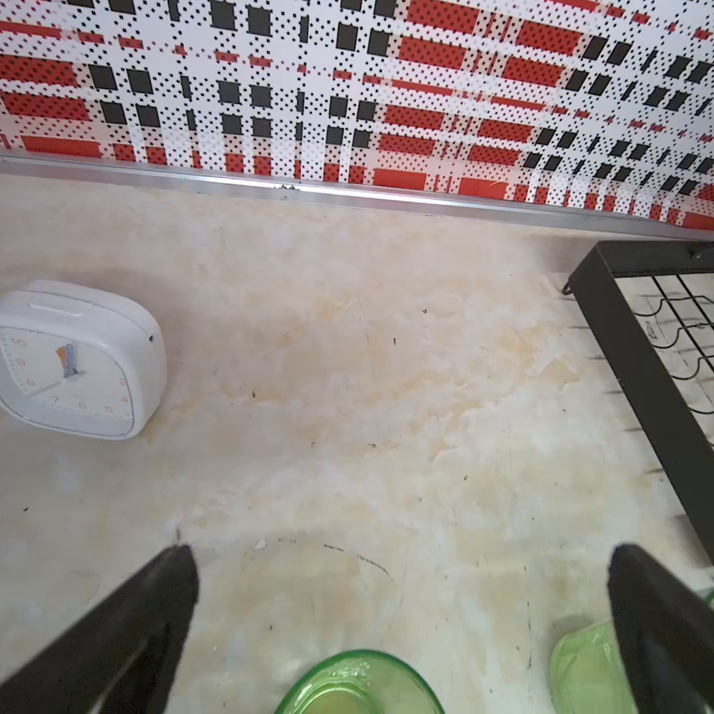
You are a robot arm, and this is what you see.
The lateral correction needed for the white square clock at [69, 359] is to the left.
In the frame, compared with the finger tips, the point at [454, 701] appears lower.
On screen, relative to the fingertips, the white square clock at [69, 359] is higher.
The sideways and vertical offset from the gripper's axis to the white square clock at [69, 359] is 19 centimetres left and 4 centimetres down.
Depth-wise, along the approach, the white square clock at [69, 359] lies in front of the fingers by 15 centimetres.
